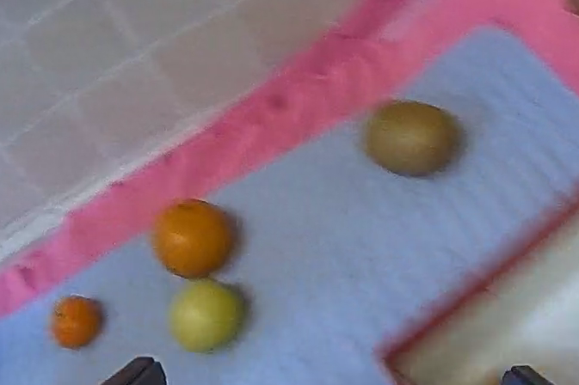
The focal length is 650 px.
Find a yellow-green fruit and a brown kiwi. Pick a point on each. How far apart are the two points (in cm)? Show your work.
Yellow-green fruit: pixel (206, 314), depth ≈ 39.6 cm
Brown kiwi: pixel (411, 137), depth ≈ 42.2 cm
Gap across the image ≈ 17.4 cm
Depth gap = 42.2 − 39.6 = 2.6 cm
Straight-line distance = √(gap across the image² + depth gap²) = √(17.4² + 2.6²) = 17.6 cm
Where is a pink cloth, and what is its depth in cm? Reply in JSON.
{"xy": [245, 118], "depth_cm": 52.0}
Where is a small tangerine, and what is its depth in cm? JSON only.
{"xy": [76, 320], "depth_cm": 44.7}
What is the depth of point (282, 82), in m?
0.520
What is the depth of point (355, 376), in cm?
36.6
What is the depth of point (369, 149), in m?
0.443
